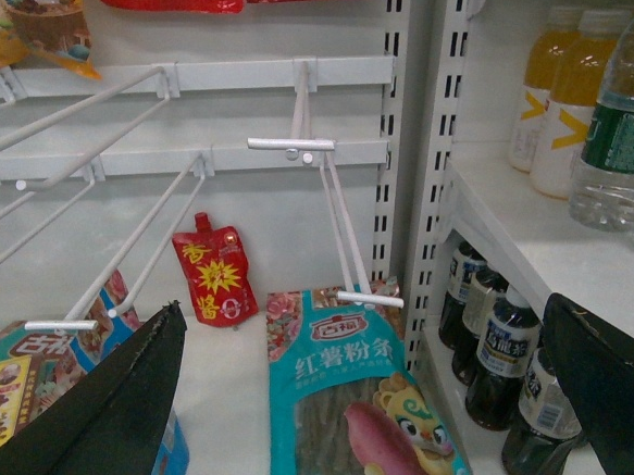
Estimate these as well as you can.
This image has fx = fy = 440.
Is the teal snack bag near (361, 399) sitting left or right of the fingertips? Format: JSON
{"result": "right"}
